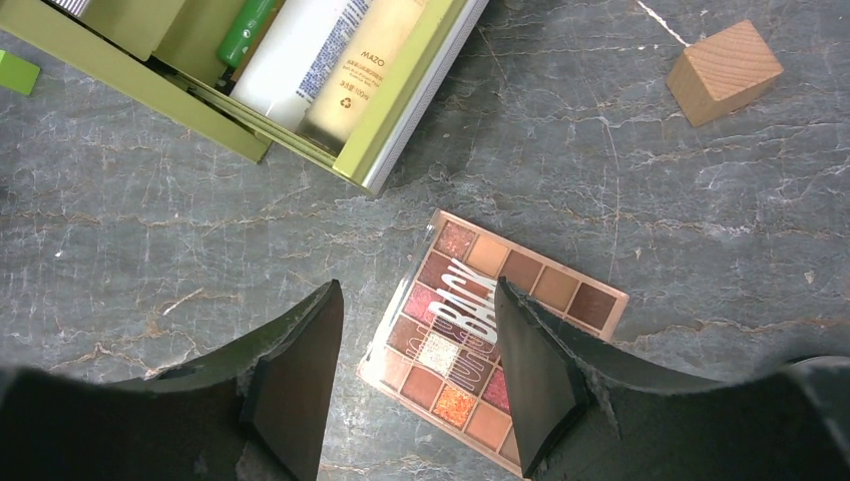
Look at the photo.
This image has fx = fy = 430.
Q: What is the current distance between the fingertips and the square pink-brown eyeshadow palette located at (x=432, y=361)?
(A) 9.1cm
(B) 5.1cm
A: A
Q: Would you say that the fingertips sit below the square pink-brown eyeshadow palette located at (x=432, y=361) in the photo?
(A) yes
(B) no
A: B
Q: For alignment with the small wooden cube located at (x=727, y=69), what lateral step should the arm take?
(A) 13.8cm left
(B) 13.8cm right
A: B
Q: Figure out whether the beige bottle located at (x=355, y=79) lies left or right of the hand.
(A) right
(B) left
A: B
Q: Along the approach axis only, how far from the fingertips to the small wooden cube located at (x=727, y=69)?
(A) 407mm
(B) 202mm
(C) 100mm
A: C
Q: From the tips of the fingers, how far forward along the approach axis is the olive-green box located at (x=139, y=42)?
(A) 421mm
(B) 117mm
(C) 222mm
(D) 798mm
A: B
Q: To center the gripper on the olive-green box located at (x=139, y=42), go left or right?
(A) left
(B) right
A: A
